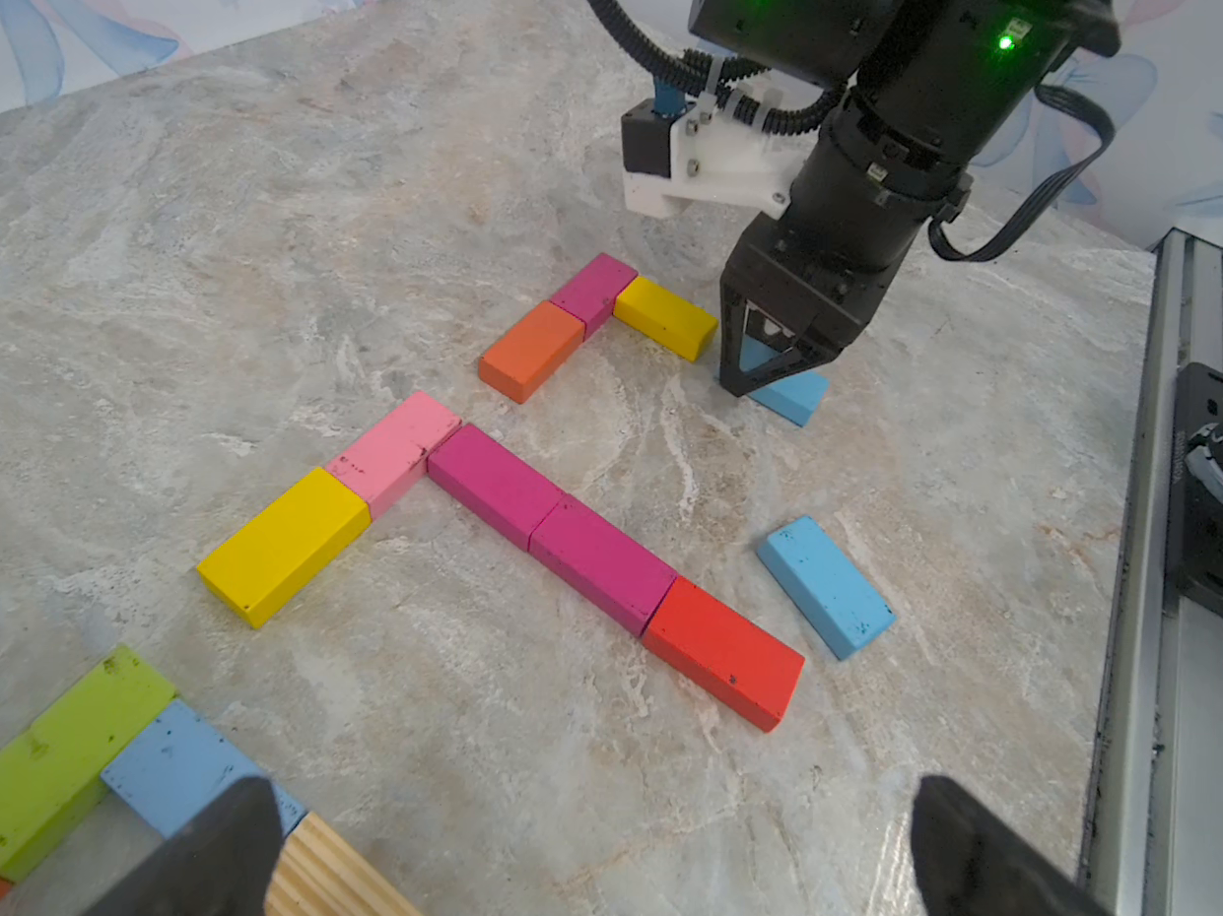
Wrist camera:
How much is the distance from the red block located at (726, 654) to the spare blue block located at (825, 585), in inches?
Around 2.3 inches

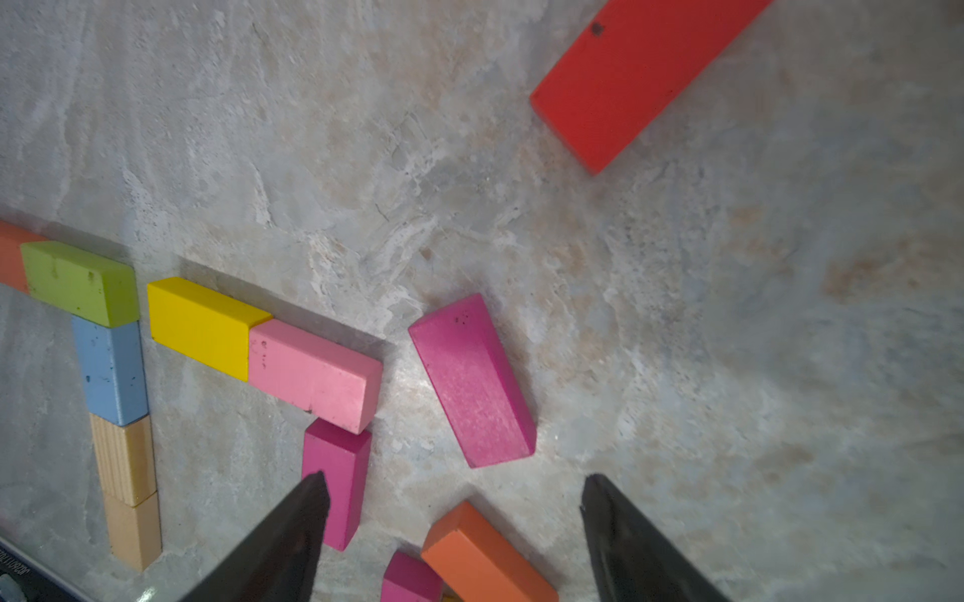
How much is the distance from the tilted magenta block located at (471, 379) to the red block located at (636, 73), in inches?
Around 4.1 inches

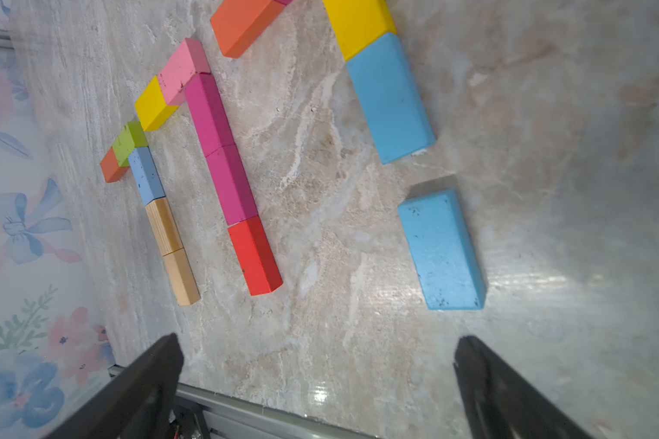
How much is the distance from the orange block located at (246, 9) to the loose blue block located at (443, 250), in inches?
Around 7.5 inches

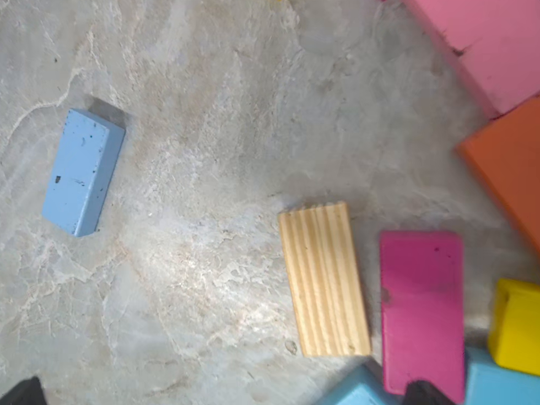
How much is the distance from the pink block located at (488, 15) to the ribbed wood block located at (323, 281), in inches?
Around 4.4 inches

